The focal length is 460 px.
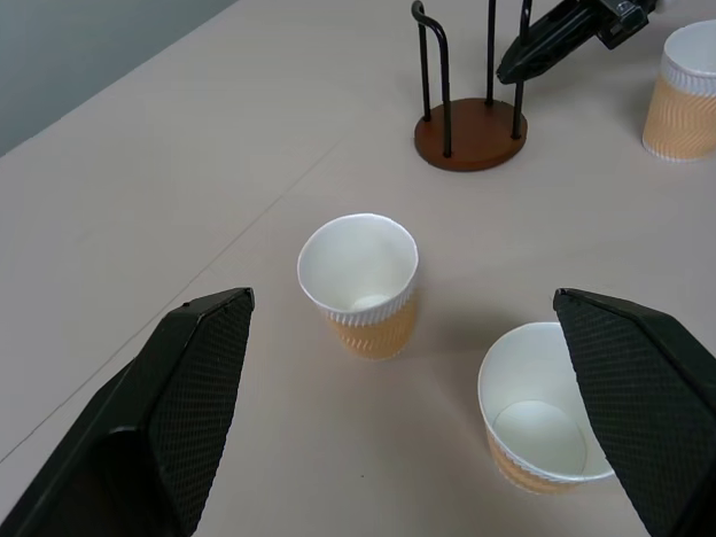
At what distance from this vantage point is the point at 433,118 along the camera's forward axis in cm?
45.3

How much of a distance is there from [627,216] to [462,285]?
5.56 inches

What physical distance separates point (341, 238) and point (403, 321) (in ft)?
0.22

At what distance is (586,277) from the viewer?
1.079 ft

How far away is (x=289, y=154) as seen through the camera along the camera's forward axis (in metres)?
0.47

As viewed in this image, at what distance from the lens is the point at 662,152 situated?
375 millimetres

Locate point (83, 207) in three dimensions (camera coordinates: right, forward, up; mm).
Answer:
(-304, 495, 68)

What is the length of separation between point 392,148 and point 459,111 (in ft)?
0.25

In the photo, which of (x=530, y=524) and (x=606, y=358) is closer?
(x=606, y=358)

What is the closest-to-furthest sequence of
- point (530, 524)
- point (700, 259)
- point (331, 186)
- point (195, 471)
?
point (195, 471), point (530, 524), point (700, 259), point (331, 186)

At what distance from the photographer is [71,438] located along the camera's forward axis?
5.8 cm

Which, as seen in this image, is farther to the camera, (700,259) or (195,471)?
(700,259)

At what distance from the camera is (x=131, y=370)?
0.07m

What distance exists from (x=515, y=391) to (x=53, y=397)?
348 millimetres

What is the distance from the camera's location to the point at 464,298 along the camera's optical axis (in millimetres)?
339

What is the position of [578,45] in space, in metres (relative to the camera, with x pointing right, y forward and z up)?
(0.171, 0.350, 0.174)

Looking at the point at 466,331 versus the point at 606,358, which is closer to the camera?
the point at 606,358

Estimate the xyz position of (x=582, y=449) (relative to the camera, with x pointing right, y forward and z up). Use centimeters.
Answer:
(12.7, 25.5, -10.2)

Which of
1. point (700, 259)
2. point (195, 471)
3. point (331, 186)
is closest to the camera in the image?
point (195, 471)

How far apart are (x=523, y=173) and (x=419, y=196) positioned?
0.09 metres

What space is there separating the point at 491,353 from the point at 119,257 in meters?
0.37

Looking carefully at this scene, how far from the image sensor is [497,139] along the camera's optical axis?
418 mm

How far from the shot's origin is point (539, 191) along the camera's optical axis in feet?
1.26
